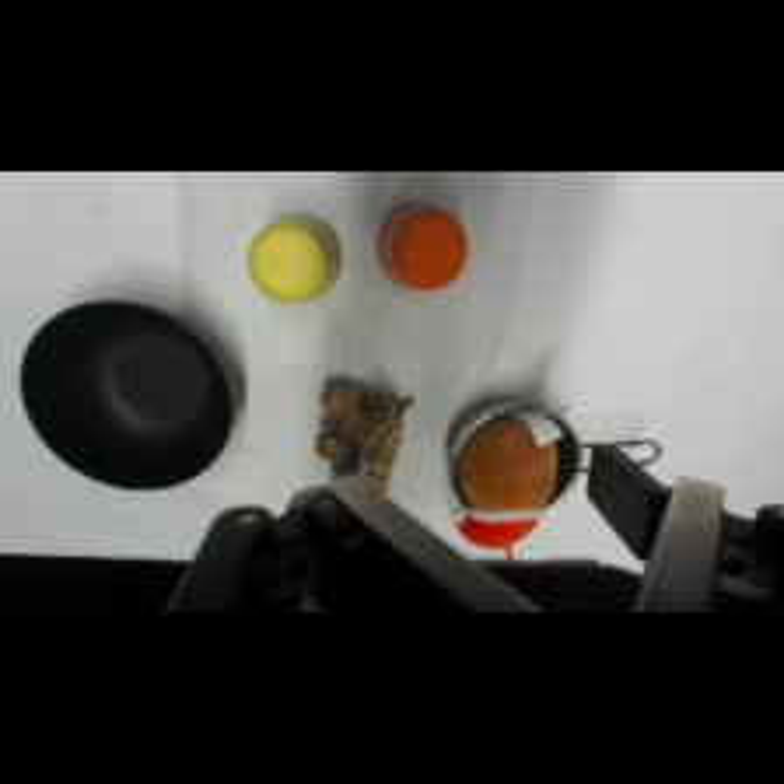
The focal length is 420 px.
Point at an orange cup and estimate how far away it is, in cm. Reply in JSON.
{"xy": [421, 246], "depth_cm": 31.7}
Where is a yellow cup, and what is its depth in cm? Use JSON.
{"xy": [295, 260], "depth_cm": 32.2}
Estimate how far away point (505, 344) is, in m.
0.436
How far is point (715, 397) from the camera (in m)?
0.473
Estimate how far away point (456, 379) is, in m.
0.445
